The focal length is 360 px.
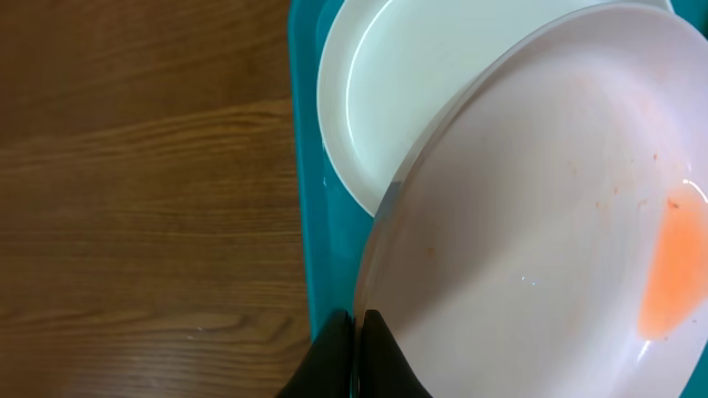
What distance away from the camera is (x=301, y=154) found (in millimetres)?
242

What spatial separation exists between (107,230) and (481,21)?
0.34m

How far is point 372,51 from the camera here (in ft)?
0.74

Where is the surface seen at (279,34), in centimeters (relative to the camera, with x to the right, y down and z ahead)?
(-5.4, -11.7, 25.3)

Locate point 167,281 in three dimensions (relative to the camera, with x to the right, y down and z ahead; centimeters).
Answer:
(-15.8, 6.8, 30.0)

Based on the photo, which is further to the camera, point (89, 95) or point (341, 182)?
point (89, 95)

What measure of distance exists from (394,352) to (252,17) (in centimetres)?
26.1

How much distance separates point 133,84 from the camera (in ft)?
0.96

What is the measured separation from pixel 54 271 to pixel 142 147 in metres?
0.16

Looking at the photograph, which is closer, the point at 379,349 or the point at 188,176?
the point at 379,349

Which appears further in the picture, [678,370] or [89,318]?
[89,318]

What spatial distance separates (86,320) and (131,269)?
78 millimetres

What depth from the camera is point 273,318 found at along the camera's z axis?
0.897 ft

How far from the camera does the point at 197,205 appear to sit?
28.5 centimetres

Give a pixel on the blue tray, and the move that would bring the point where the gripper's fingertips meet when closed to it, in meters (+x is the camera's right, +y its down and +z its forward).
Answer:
[301,133], offset (-0.035, -0.078, 0.146)

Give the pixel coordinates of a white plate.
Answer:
(531, 222)

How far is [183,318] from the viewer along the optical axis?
0.30 metres

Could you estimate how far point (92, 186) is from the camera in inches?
12.45

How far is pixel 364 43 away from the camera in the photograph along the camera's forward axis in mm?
224
